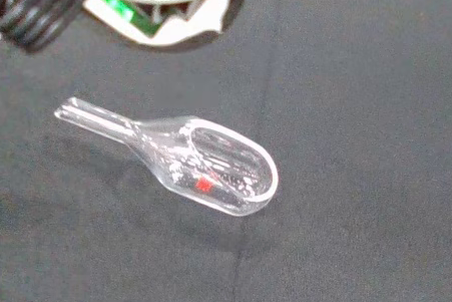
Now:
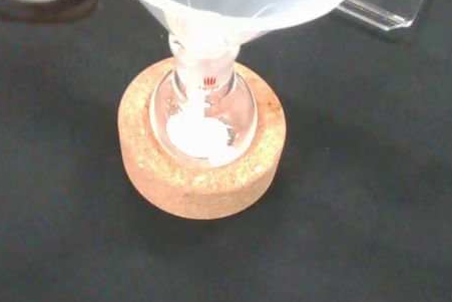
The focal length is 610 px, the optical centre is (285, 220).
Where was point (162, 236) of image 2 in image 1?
out of view
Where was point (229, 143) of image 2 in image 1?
out of view
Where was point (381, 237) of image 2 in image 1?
out of view
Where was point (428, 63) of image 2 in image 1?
[21, 85]
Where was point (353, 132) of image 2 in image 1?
out of view
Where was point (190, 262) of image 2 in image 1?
out of view
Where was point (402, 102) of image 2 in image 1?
out of view
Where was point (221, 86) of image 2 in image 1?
out of view
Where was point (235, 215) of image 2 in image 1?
out of view
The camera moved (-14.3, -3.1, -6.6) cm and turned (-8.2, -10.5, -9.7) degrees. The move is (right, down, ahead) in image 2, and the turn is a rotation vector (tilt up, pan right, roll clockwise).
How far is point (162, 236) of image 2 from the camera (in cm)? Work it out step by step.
In image 1: out of view, so can't triangulate
Depth by eye ≈ 29.3 cm
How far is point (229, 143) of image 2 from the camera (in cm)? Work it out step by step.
In image 1: out of view, so can't triangulate
Depth by eye ≈ 28.3 cm
